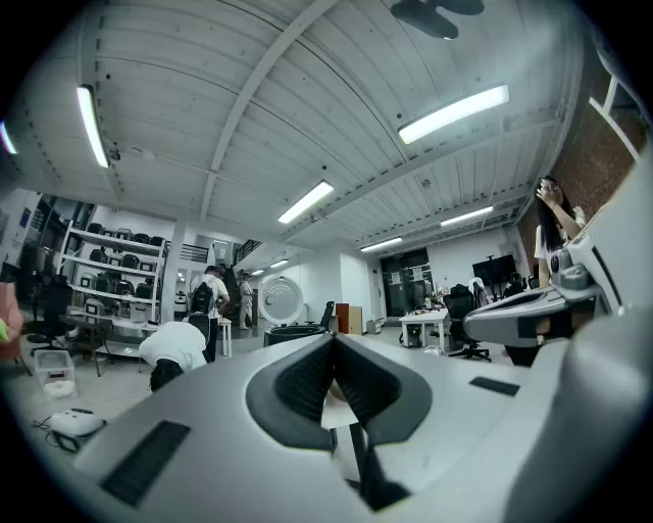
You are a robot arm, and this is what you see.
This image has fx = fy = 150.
**Question:** Figure out whether the point at [306, 280] or the point at [293, 196] is nearer the camera.
**Answer:** The point at [293, 196], it seems.

**Question:** Figure out whether the point at [435, 139] or the point at [245, 347] is nearer the camera.
**Answer:** The point at [435, 139], it seems.

**Question:** Figure out whether the point at [280, 185] or the point at [458, 203] is nearer the camera.
**Answer:** The point at [280, 185], it seems.

